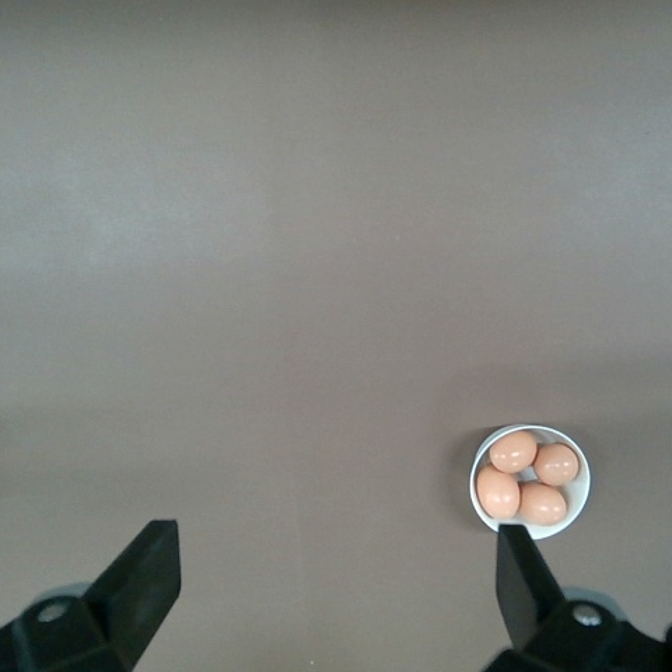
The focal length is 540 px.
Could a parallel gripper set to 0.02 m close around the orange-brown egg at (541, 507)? no
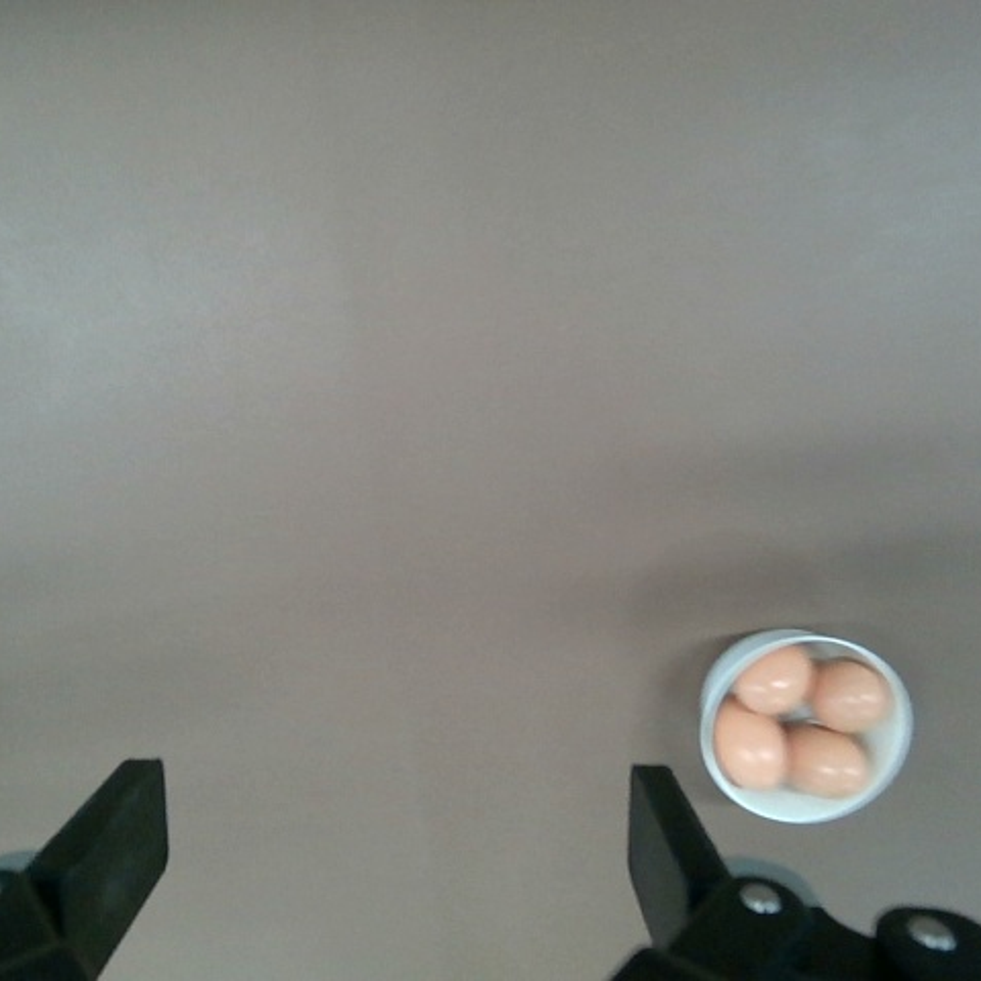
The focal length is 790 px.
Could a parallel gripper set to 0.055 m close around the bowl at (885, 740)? no
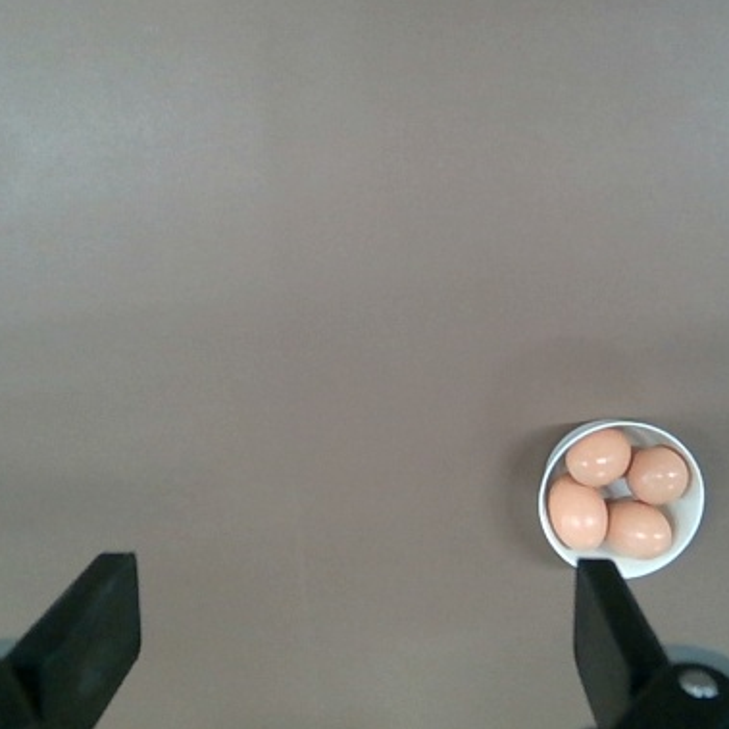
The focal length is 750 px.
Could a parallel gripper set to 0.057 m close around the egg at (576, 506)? yes
